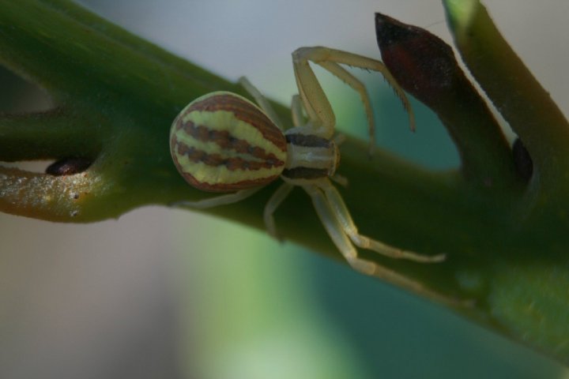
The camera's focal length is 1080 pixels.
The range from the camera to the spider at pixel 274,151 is 5 cm.
